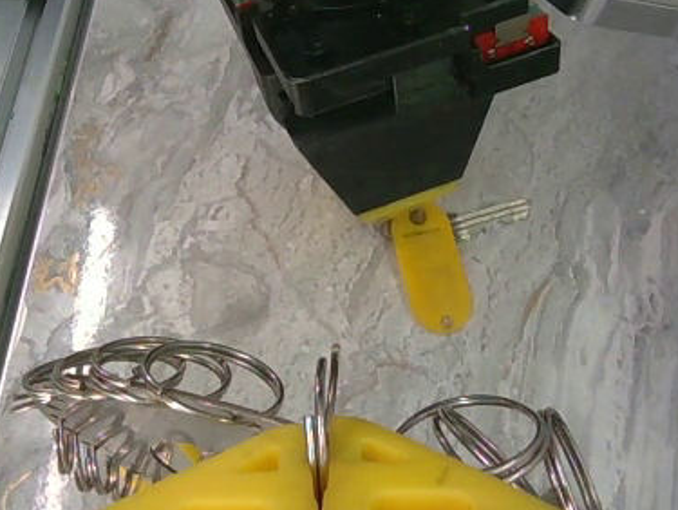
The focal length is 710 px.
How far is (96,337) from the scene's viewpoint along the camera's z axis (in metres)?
0.244

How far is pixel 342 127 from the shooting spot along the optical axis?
18.0cm

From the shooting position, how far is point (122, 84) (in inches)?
11.09

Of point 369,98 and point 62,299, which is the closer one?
point 369,98

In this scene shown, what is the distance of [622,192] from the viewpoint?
27.2cm

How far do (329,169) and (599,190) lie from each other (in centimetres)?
12.9

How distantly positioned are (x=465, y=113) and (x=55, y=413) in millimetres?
160

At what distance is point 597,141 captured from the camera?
0.920 ft

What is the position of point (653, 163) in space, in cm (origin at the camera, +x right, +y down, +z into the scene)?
(12.3, -3.6, 27.7)

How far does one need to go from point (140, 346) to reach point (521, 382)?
13.0 cm

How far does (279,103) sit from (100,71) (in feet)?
0.459

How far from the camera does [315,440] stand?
8.5 cm

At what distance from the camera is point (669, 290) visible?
0.849ft

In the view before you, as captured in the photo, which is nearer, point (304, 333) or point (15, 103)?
point (304, 333)

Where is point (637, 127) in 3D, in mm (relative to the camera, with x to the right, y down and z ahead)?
(120, -51, 284)

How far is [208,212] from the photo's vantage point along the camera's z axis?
0.262 meters

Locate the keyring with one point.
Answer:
(320, 413)
